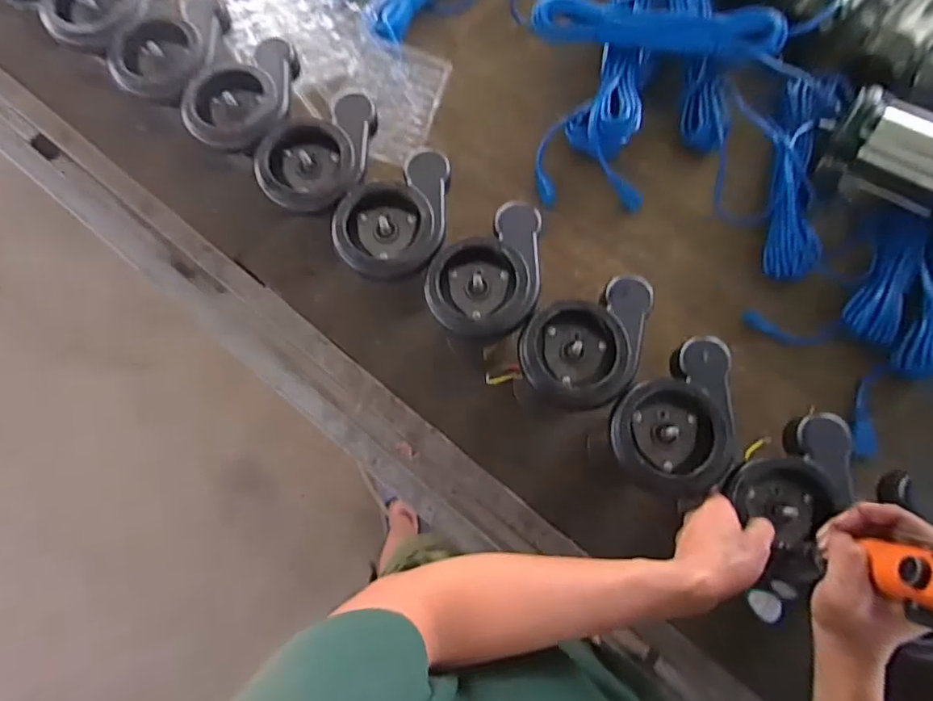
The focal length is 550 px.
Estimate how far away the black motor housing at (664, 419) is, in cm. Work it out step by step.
Edge pixels: (694, 337), (694, 503)
Physical size ≈ 17.5 cm
Apparent size = 503 − 337 = 166 px
Distance = focal length × physical size ÷ apparent size = 550 × 17.5 ÷ 166 = 58.0 cm
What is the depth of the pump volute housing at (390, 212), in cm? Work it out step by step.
Edge pixels: (417, 152), (416, 272)
Physical size ≈ 13.9 cm
Apparent size = √((417 − 416)² + (272 − 152)²) = 120 px
Distance = focal length × physical size ÷ apparent size = 550 × 13.9 ÷ 120 = 63.7 cm
